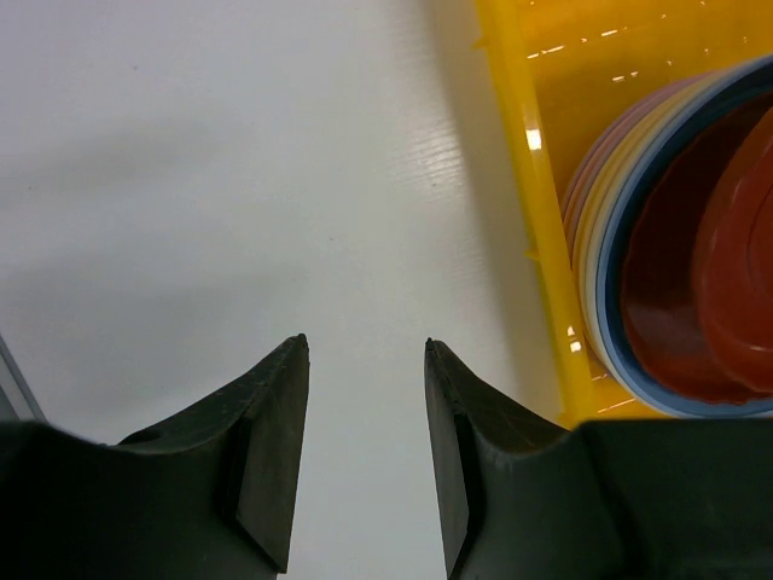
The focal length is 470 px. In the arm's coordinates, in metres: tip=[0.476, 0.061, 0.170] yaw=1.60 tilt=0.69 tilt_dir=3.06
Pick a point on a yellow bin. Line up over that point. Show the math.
Yellow bin: at (573, 61)
Where the gripper would land: (357, 274)
Error right in the image: about 0.131 m
Error up in the image: about 0.127 m
Image right, in the arm's axes = (cos(yaw), sin(yaw)) = (cos(1.60), sin(1.60)) = (-0.029, 1.000)
Image up, in the arm's axes = (-sin(yaw), cos(yaw)) = (-1.000, -0.029)
Move = error right * image right + error up * image up = 0.131 * (-0.029, 1.000) + 0.127 * (-1.000, -0.029) = (-0.131, 0.127) m
Target = tip + move = (0.476, 0.061) + (-0.131, 0.127) = (0.345, 0.188) m
Length of the move = sqrt((-0.131)^2 + 0.127^2) = 0.182 m
Lined up before moving (within 0.02 m)? 0.182 >= 0.02, so no
